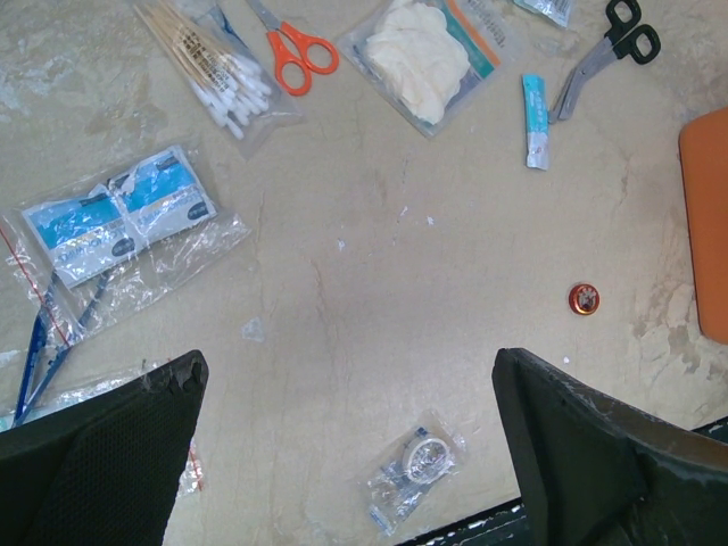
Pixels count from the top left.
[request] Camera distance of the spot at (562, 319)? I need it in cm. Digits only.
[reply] 39.7
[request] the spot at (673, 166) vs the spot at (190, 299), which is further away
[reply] spot at (673, 166)
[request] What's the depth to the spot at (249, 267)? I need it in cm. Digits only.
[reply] 33.5
